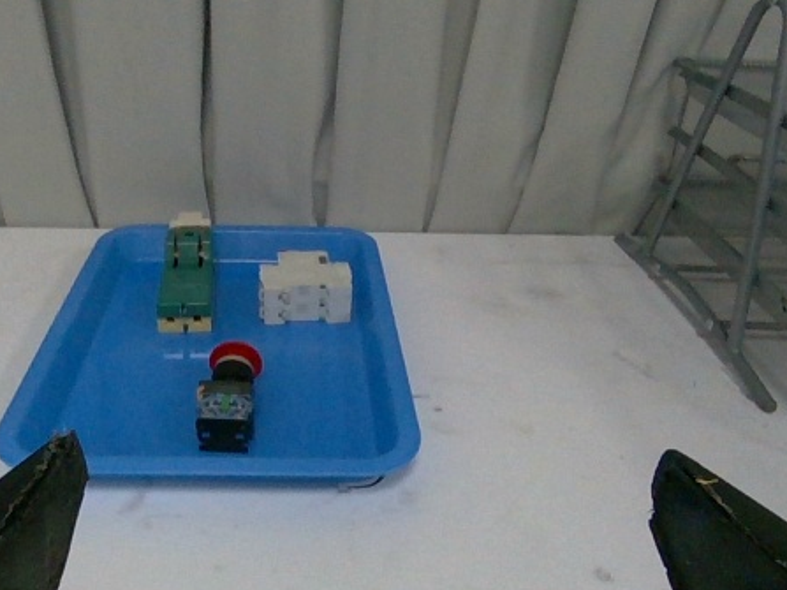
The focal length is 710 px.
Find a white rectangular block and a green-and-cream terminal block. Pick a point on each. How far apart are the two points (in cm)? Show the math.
White rectangular block: pixel (307, 291), depth ≈ 58.1 cm
Green-and-cream terminal block: pixel (185, 277), depth ≈ 60.6 cm
Gap in the image plane ≈ 10.5 cm
Depth gap = 60.6 - 58.1 = 2.5 cm
Total distance = √(gap in the image plane² + depth gap²) = √(10.5² + 2.5²) = 10.8 cm
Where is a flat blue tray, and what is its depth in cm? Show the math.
Position in the image: (102, 393)
Opposite edges: (41, 345), (403, 358)
Size in pixels = √((403 - 41)² + (358 - 345)²) = 362 px
True size ≈ 26.6 cm
Depth = focal length · true size / size in pixels = 710 · 26.6 / 362 = 52.2 cm
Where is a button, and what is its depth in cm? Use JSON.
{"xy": [228, 400], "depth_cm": 46.6}
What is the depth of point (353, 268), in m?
0.662
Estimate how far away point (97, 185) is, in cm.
71.1
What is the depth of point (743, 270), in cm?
53.6
